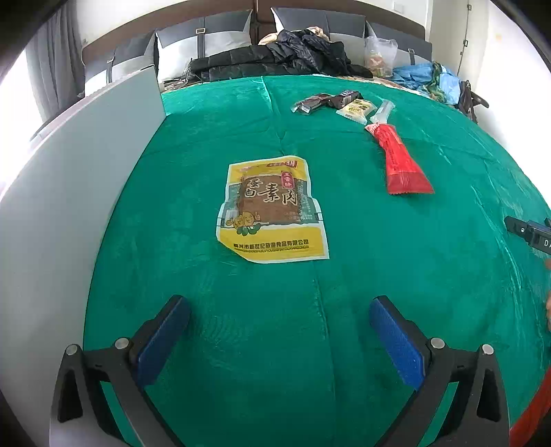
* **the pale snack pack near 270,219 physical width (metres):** 0.073
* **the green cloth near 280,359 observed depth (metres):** 0.093
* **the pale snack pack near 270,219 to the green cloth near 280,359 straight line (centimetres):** 8.8
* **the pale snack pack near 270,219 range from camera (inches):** 5.6
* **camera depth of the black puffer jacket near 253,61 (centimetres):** 68.2
